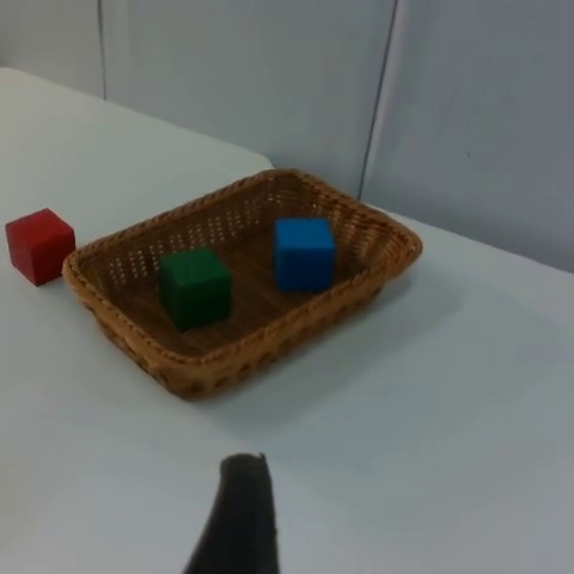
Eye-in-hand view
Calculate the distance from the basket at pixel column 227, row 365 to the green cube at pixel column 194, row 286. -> around 9.8 cm
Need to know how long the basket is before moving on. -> around 28.1 cm
